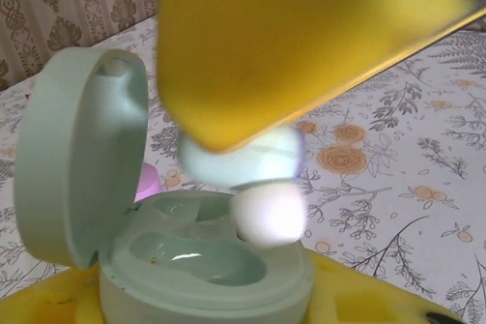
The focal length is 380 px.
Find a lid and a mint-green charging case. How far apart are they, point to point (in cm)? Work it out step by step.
Lid: at (64, 159), depth ≈ 5.0 cm
Mint-green charging case: at (192, 297), depth ≈ 5.3 cm
Offset in the image plane ≈ 2.6 cm
Depth offset = 5.3 - 5.0 = 0.3 cm
Distance = √(offset in the image plane² + depth offset²) = √(2.6² + 0.3²) = 2.6 cm
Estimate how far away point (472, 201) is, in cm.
26.1
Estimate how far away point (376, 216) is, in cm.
26.0
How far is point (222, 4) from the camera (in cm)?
4.3
